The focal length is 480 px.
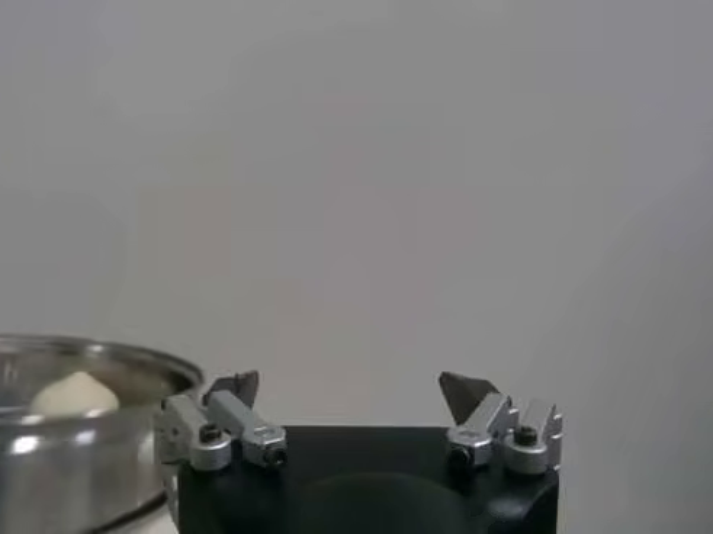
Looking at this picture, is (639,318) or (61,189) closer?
(639,318)

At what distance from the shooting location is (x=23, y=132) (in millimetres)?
610

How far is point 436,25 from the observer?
56.1 cm

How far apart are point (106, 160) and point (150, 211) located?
0.284ft

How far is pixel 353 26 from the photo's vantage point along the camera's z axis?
57.2cm

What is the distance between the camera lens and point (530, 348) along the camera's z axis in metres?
0.54

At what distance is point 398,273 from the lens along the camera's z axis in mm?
570

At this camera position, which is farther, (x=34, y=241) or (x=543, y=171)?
(x=34, y=241)

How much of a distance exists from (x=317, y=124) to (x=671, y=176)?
39.1 centimetres

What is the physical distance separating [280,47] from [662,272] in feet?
1.64

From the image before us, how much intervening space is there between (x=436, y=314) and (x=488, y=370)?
8.4 centimetres

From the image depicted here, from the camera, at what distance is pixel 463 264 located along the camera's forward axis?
555 mm

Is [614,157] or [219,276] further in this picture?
[219,276]

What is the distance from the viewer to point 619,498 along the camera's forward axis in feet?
1.68

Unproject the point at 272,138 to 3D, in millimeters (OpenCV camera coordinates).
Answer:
(-104, -158, 588)

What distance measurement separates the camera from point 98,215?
1.976 ft

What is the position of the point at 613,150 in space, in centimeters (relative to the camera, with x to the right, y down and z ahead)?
(27.6, -12.6, 53.5)

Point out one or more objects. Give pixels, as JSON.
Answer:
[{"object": "steamer", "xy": [19, 420]}]
